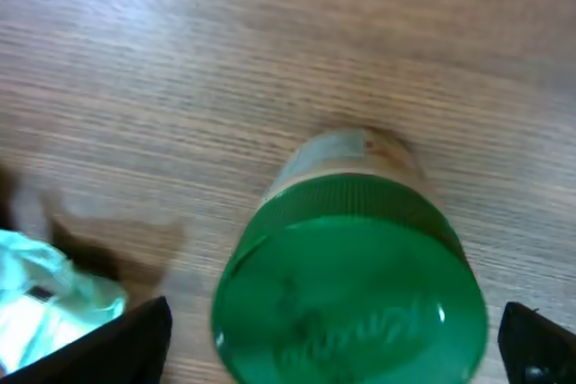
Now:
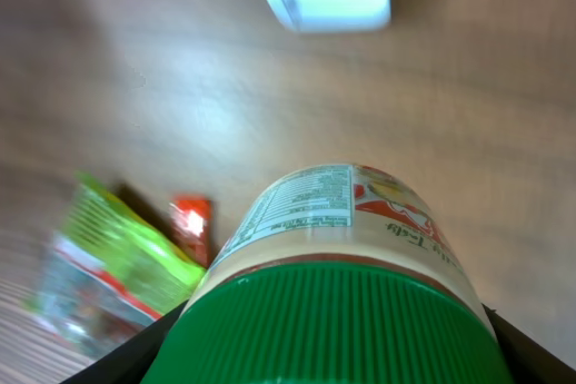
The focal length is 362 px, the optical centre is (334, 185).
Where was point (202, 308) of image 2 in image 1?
on the gripper
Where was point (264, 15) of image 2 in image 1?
out of view
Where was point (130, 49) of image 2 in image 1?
out of view
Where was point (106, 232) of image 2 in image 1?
out of view
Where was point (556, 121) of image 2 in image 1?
out of view
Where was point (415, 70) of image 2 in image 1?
out of view
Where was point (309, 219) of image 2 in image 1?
moved
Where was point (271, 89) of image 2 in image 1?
out of view
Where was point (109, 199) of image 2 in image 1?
out of view
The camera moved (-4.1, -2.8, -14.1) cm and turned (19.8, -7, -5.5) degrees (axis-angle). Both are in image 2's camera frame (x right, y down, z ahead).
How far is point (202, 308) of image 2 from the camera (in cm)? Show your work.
In image 1: it moves with the camera, so can't triangulate
Estimated depth ≈ 6.4 cm
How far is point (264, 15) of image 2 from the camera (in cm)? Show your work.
In image 1: out of view, so can't triangulate
Estimated depth ≈ 31.3 cm
